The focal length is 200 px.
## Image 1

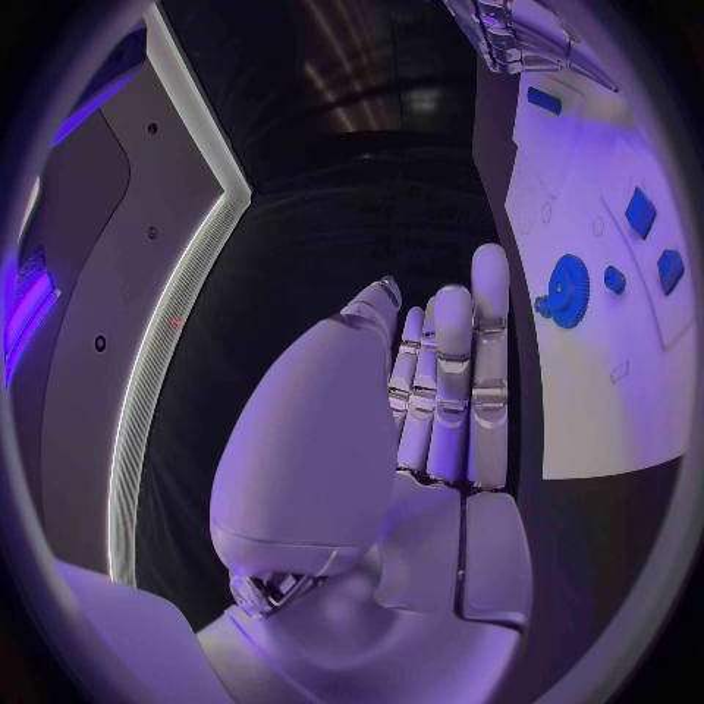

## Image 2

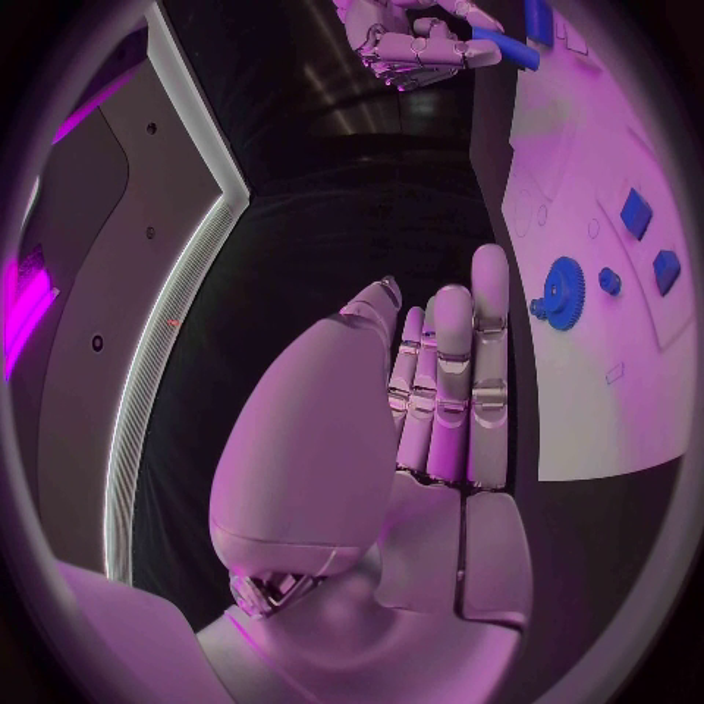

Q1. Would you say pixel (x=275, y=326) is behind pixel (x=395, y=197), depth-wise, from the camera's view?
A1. Nope.

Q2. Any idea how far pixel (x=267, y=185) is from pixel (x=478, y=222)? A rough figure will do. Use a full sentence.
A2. Taking depth into account, pixel (x=267, y=185) and pixel (x=478, y=222) are 172 cm apart.

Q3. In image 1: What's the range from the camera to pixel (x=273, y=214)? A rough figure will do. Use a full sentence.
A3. The camera sees pixel (x=273, y=214) at a depth of 125 cm.

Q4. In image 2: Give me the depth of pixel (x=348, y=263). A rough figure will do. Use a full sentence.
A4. The camera is separated from pixel (x=348, y=263) by 88 cm.

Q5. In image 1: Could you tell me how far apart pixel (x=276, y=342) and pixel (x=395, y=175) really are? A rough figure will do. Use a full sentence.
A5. The vector from pixel (x=276, y=342) to pixel (x=395, y=175) has a length of 107 cm.

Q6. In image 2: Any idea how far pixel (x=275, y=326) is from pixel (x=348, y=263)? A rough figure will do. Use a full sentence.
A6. In the real scene, pixel (x=275, y=326) and pixel (x=348, y=263) are separated by 41 cm, point to point.

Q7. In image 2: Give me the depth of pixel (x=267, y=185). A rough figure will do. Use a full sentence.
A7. Pixel (x=267, y=185) appears at a camera distance of 147 cm.

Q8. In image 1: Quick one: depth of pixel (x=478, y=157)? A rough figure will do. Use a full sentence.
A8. From where the picture was taken, pixel (x=478, y=157) is about 44 cm away.

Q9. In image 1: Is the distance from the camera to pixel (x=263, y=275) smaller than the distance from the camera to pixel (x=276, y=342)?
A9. Nope.

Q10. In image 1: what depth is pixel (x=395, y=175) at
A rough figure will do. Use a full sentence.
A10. The distance between the lens and pixel (x=395, y=175) is 104 cm.

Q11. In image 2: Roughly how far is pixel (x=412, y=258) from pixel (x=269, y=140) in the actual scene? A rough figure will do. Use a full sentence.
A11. The real-world distance between pixel (x=412, y=258) and pixel (x=269, y=140) is approximately 144 cm.

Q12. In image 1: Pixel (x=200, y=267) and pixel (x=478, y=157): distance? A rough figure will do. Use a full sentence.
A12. The distance of pixel (x=200, y=267) from pixel (x=478, y=157) is about 168 cm.

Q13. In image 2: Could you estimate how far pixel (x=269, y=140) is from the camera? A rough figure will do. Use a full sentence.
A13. Pixel (x=269, y=140) lies at roughly 115 cm from the camera.

